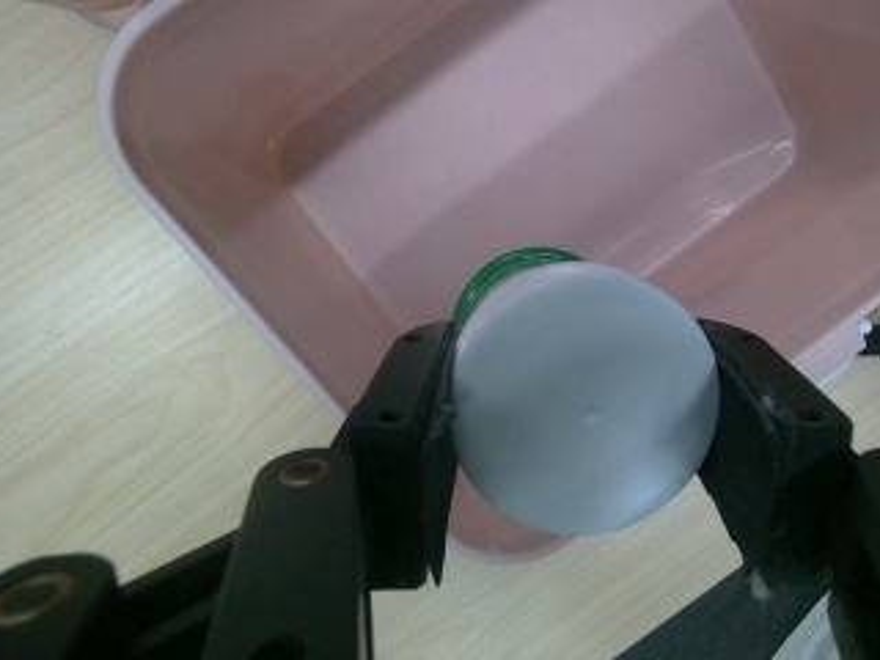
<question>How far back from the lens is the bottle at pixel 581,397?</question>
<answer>Approximately 0.089 meters</answer>
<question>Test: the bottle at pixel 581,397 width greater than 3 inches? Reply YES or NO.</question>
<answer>NO</answer>
